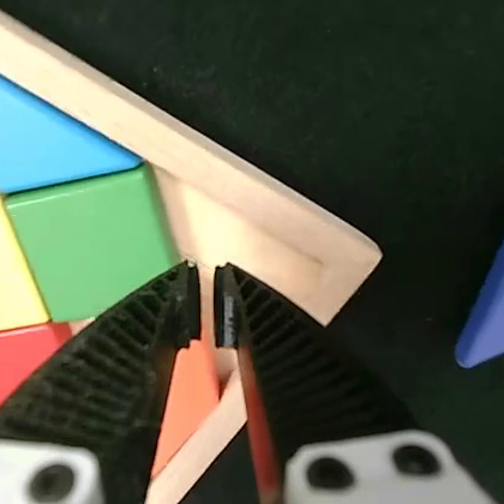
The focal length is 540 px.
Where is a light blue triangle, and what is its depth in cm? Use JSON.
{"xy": [34, 147], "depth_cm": 13.1}
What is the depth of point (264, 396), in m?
0.090
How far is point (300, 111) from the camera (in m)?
0.130
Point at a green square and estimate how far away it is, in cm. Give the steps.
Location: (93, 237)
Edge pixels: (29, 263), (165, 220)
Span in the image = √((165 - 29)² + (263 - 220)²) = 143 px
Physical span ≈ 3.8 cm
Distance from the camera = focal length · physical span / span in the image = 540 · 3.8 / 143 = 14.3 cm
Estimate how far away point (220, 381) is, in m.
0.160
